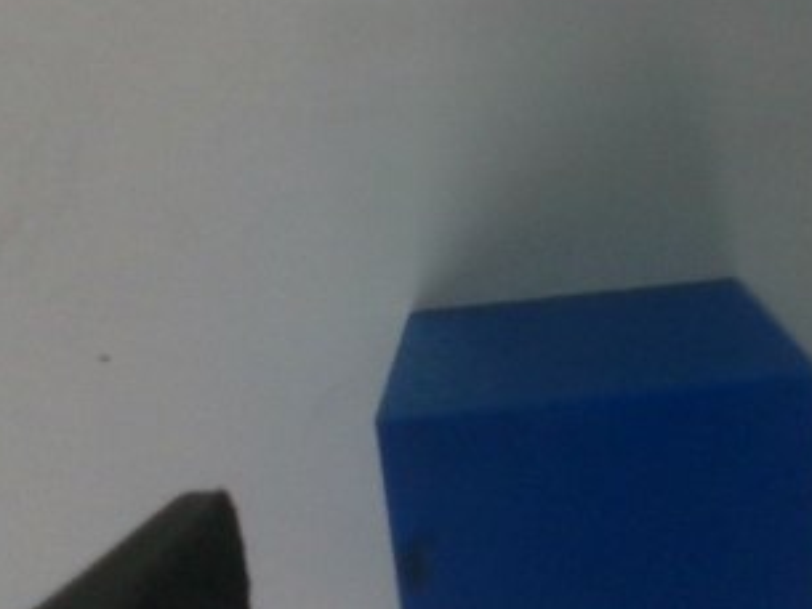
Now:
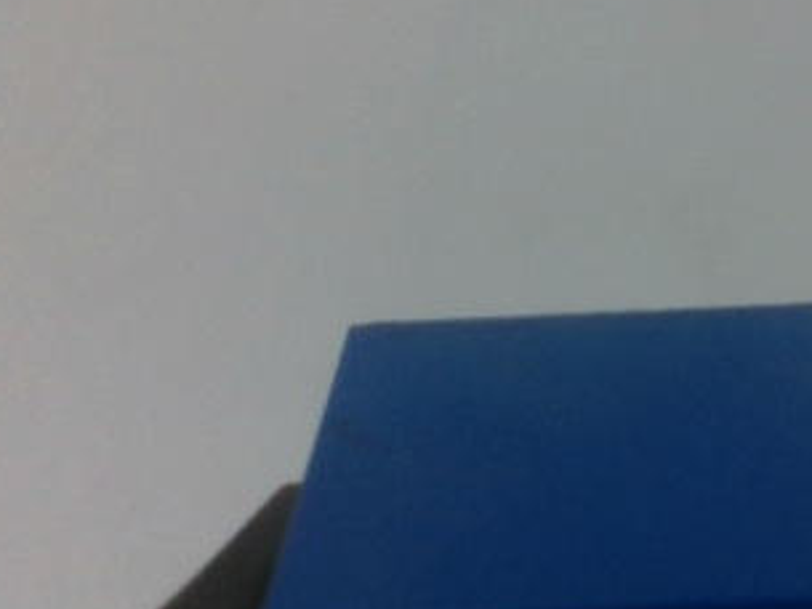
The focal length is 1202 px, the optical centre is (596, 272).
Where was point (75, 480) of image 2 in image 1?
[267, 358]
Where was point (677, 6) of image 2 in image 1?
out of view
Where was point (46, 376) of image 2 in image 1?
[234, 184]
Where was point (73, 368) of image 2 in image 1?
[280, 173]
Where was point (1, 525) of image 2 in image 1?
[136, 427]
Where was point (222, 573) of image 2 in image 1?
on the gripper
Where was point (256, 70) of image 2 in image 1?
out of view
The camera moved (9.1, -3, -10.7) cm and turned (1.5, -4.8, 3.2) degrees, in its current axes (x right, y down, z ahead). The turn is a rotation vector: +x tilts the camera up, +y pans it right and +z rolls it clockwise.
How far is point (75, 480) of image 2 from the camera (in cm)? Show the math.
Same point in image 1: (267, 358)
Lens distortion: small
With the camera's turn undone = (267, 358) rotated by (-1.5, 4.8, -3.2) degrees = (378, 403)
Parallax in x = 378 − 75 = 303 px
Pixels from centre = 378 − 596 = -218 px
Depth = (focal length × move right − pixels from centre × move ahead) / parallax = (1202 × 9.1 − (-218) × (-10.7)) / 303 = (10938.2 − 2332.6) / 303 = 8605.6 / 303 = 28.4 cm
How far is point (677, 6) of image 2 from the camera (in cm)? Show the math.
Same point in image 1: out of view, so can't triangulate
Estimated depth ≈ 26.4 cm
